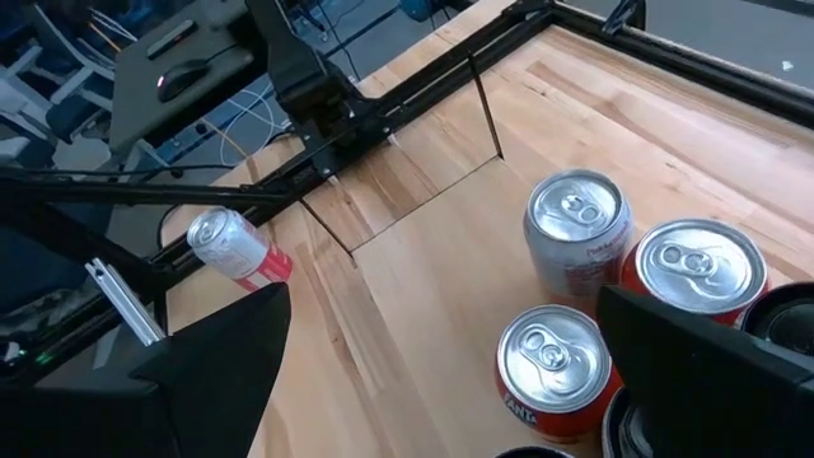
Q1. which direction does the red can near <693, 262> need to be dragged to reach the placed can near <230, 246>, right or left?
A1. left

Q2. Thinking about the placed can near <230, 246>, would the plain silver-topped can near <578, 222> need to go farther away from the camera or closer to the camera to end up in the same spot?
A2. farther

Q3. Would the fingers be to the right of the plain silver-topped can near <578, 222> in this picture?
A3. no

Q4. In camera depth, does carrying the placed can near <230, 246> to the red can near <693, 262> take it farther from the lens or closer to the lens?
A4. closer

